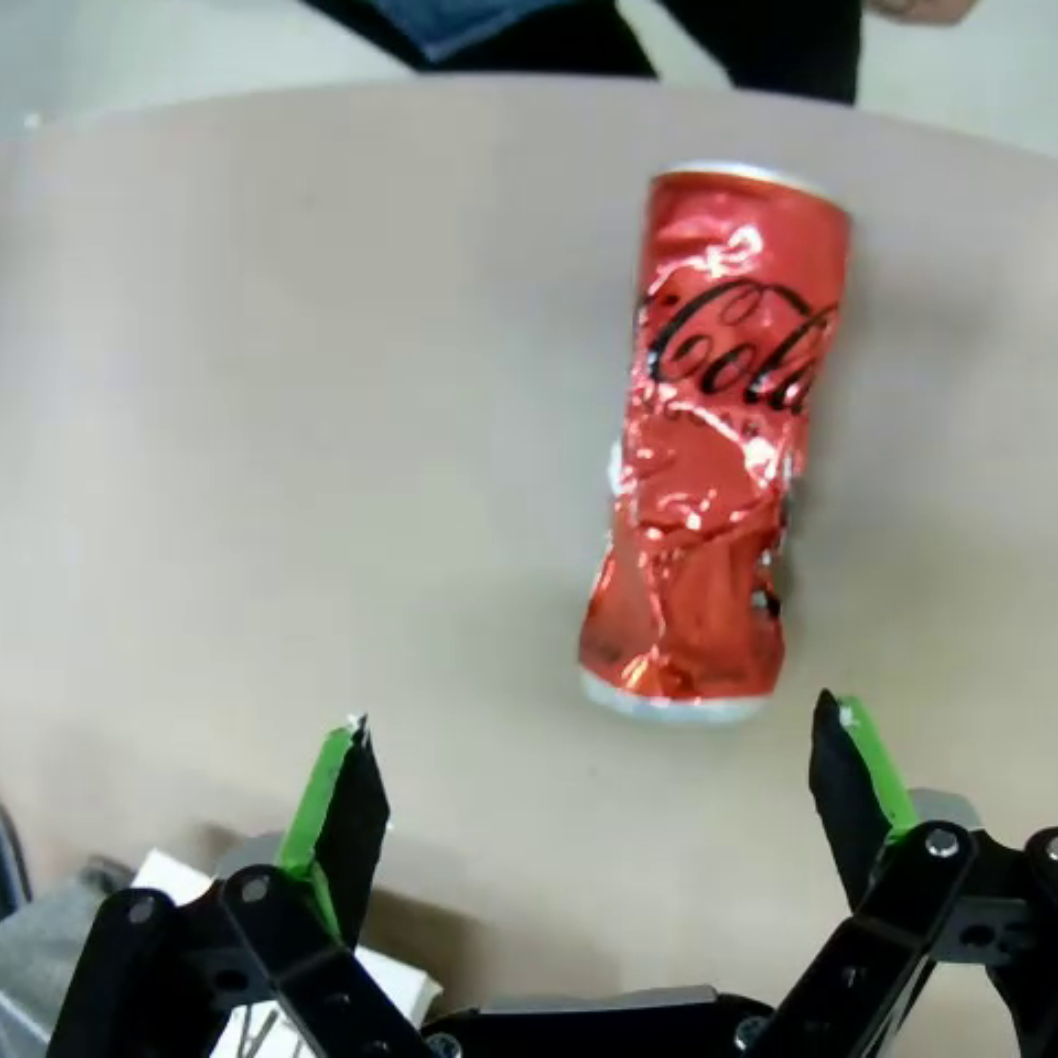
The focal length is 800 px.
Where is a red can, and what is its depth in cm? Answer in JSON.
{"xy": [746, 247], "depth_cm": 16.2}
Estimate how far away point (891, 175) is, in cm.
19.0
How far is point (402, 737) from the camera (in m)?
0.261
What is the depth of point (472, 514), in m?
0.241
